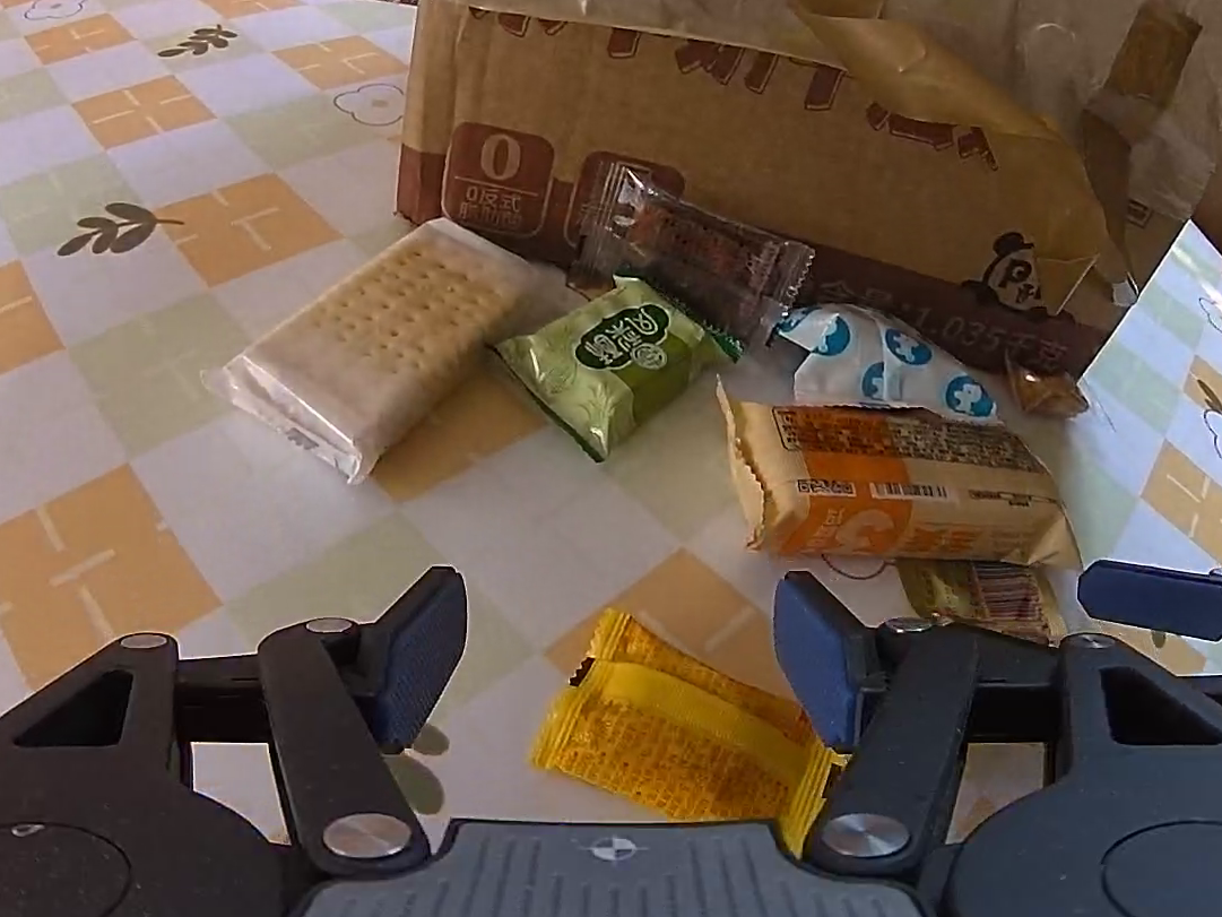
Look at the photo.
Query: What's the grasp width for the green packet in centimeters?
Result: 4.0
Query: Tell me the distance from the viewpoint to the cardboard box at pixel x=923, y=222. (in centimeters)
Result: 27.6
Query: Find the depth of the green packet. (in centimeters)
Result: 25.3
